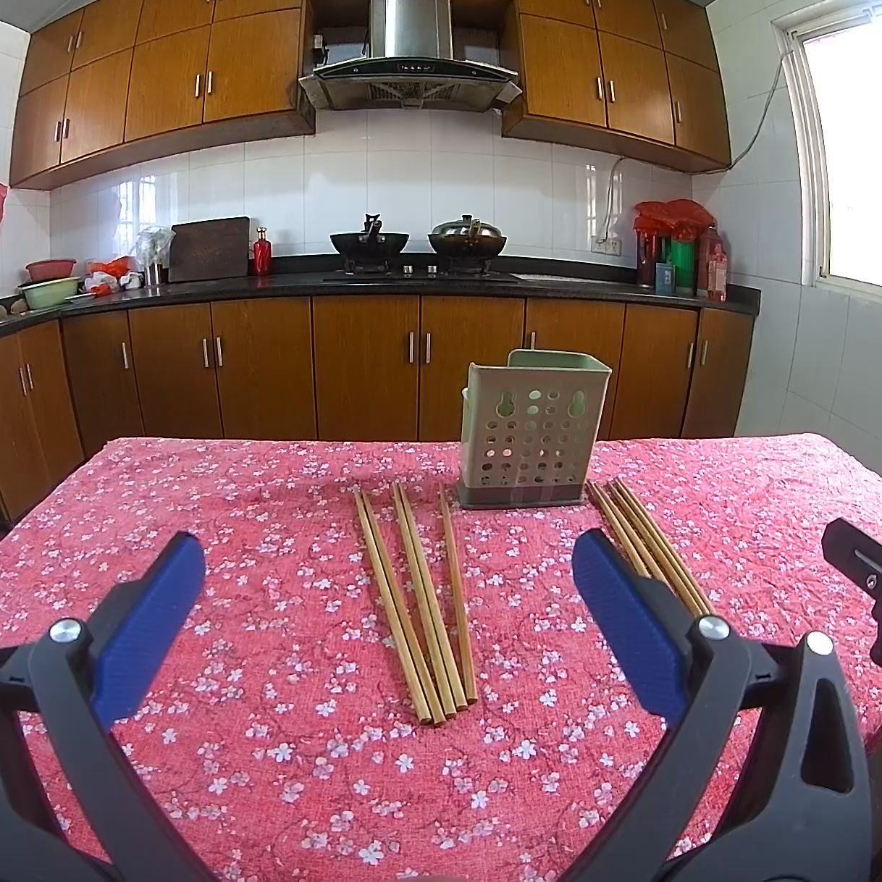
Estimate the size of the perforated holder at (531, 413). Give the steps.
Real size ≈ 15.2 cm
Edge pixels: (530, 505), (538, 350)
Apparent size = √((538 - 530)² + (505 - 350)²) = 155 px
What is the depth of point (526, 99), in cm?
139.3
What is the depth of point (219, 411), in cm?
161.2
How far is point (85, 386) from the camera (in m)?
1.580
